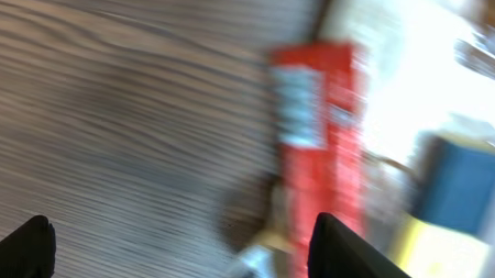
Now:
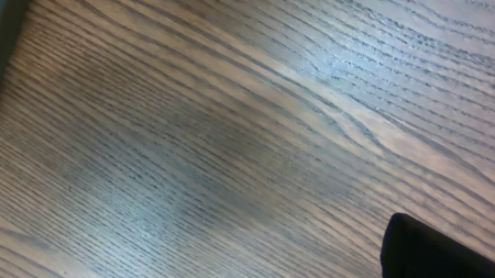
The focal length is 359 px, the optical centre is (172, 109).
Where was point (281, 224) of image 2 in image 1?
[52, 145]
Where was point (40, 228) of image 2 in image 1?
out of view
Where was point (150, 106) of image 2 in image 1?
out of view
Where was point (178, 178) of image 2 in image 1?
out of view
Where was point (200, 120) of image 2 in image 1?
out of view
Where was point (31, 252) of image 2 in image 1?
out of view
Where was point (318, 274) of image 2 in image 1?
[101, 185]
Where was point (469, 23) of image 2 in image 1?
out of view
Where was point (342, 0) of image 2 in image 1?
out of view
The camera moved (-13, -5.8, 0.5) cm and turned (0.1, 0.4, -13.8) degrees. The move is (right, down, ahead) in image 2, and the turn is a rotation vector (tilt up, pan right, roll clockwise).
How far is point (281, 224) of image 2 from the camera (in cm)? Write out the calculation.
Same point in image 1: (52, 145)
Lens distortion: small
Without the rotation = (52, 145) rotated by (-0.1, -0.4, 13.8) degrees = (44, 116)
Parallax in x = 44 − 281 = -237 px
Pixels from centre = 44 − 172 = -128 px
Depth = (focal length × move right − pixels from centre × move ahead) / parallax = (359 × (-13) − (-128) × 0.5) / (-237) = (-4667 − (-64)) / (-237) = -4603 / (-237) = 19.4 cm
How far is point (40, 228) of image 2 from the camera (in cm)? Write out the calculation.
Same point in image 1: out of view, so can't triangulate
Depth ≈ 21.8 cm
